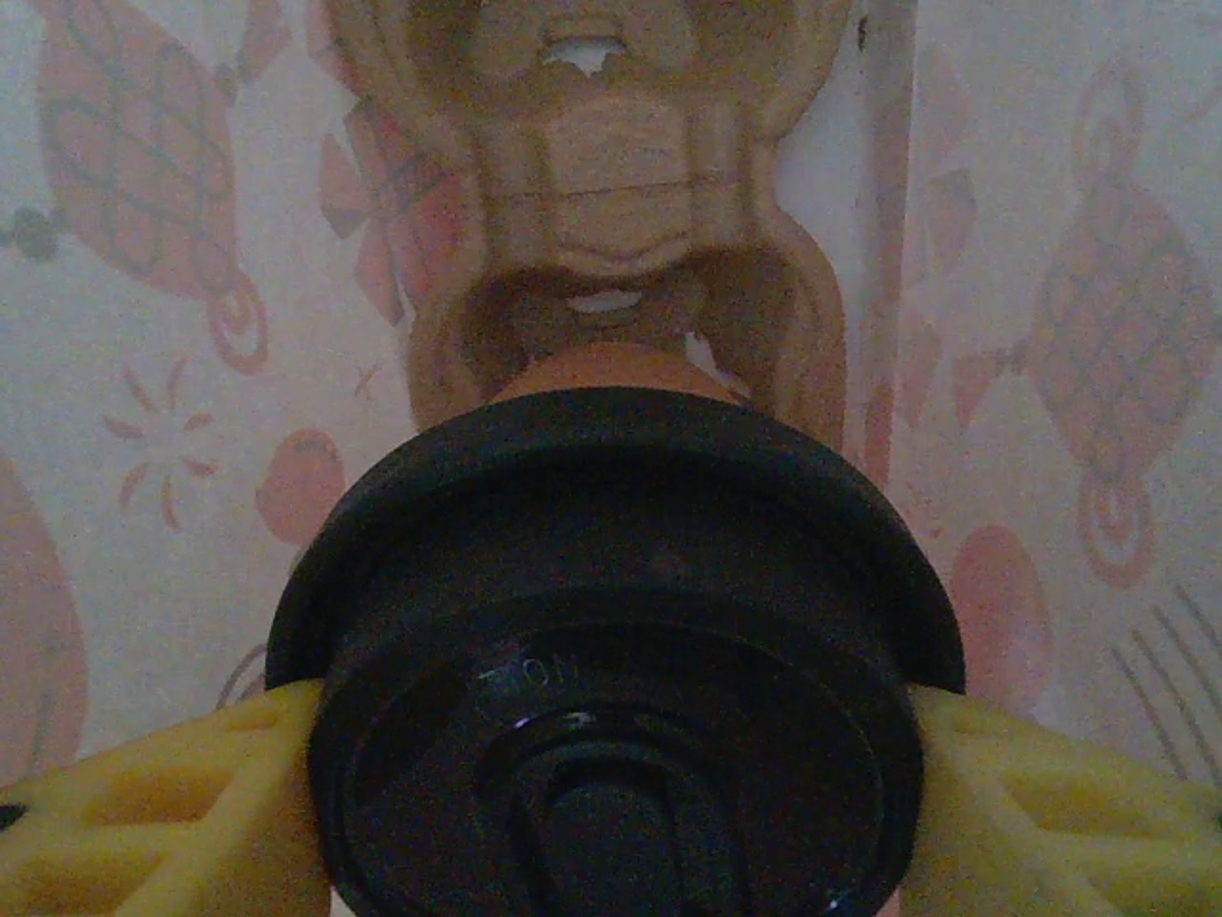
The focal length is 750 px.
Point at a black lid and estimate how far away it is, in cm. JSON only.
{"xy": [617, 629], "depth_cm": 6.9}
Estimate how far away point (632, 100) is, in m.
0.160
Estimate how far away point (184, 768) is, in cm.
7.1
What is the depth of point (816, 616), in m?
0.070
